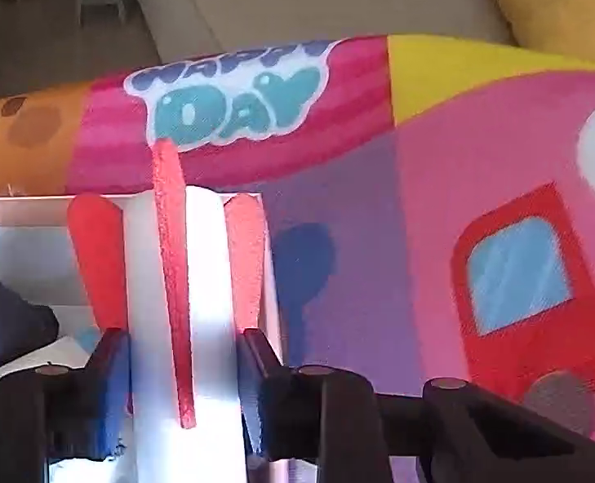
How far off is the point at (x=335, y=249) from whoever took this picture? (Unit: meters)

That's 0.262 m.

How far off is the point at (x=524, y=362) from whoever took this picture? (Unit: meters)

That's 0.190 m.

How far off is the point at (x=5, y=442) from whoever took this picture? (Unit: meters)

That's 0.068 m.

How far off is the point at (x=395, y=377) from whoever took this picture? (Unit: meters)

That's 0.219 m.

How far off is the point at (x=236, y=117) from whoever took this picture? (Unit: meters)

That's 0.326 m.

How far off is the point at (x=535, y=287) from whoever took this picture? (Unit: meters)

That's 0.196 m.

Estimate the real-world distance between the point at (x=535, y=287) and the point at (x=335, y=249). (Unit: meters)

Best guess: 0.094 m.

